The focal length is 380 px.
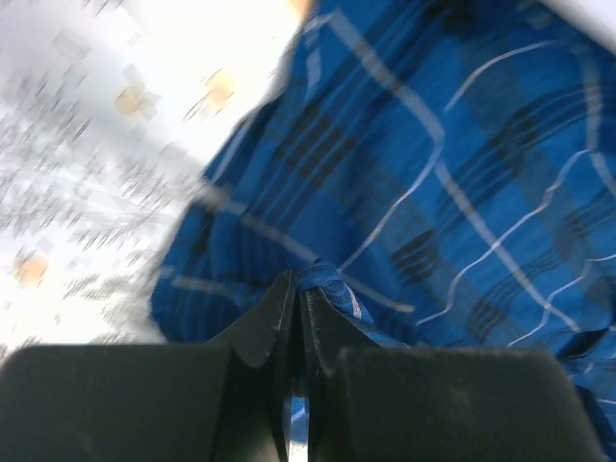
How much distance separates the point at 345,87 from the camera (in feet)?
0.648

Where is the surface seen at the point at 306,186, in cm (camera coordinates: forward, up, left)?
(21.5, 2.7, -0.3)

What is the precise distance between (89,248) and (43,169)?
44 mm

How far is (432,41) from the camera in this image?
0.202m

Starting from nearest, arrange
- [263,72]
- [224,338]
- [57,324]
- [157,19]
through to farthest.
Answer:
[224,338] → [157,19] → [263,72] → [57,324]

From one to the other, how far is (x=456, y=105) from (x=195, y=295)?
191mm

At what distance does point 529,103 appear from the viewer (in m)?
0.242

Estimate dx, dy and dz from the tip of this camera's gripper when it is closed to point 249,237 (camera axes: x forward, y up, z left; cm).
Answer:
(6.9, 1.6, 2.8)

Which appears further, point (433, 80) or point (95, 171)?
point (433, 80)

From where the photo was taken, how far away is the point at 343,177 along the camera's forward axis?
0.219m

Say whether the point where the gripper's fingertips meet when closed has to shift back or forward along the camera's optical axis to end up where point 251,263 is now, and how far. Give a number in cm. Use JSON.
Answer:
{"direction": "forward", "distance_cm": 7.6}

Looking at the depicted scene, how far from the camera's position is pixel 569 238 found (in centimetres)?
32.1

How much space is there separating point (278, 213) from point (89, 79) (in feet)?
0.363

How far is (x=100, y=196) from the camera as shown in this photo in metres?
0.183

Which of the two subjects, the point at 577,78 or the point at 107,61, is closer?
the point at 107,61

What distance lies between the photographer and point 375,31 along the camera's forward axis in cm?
19.0

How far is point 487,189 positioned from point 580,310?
0.216m

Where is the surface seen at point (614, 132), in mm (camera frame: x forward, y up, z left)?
(269, 74, -226)

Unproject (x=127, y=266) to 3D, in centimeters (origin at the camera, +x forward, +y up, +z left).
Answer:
(20.4, -1.7, 9.4)

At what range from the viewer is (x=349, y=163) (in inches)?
8.50

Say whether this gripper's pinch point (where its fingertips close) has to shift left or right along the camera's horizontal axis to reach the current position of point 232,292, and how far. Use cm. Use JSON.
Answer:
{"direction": "left", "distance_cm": 3.9}

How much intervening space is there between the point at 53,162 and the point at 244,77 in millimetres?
96

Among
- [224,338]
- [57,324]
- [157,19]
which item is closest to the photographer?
[224,338]

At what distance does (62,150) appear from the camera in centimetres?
16.9

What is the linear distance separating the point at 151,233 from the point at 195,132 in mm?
59

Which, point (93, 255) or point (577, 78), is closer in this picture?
point (93, 255)

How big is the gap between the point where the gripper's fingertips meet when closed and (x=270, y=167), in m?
0.079
